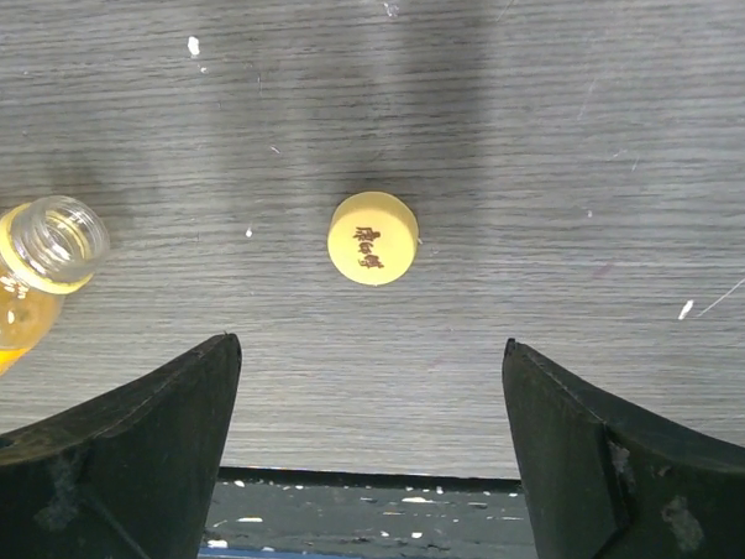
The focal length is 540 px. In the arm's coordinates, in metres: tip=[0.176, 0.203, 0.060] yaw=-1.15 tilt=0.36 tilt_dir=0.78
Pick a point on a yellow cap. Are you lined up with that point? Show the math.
Yellow cap: pixel (373, 233)
Where the gripper would land: (384, 283)
Gap right in the image: about -0.004 m
Gap up in the image: about 0.018 m
Image right, in the arm's axes = (cos(yaw), sin(yaw)) = (cos(-1.15), sin(-1.15)) = (0.408, -0.913)
Image up, in the arm's axes = (-sin(yaw), cos(yaw)) = (0.913, 0.408)
Move = gap right * image right + gap up * image up = -0.004 * (0.408, -0.913) + 0.018 * (0.913, 0.408) = (0.015, 0.011) m
Target = tip + move = (0.176, 0.203) + (0.015, 0.011) = (0.191, 0.214) m
Length of the move = sqrt(0.015^2 + 0.011^2) = 0.019 m
Lined up (within 0.02 m)? 0.019 < 0.02, so yes
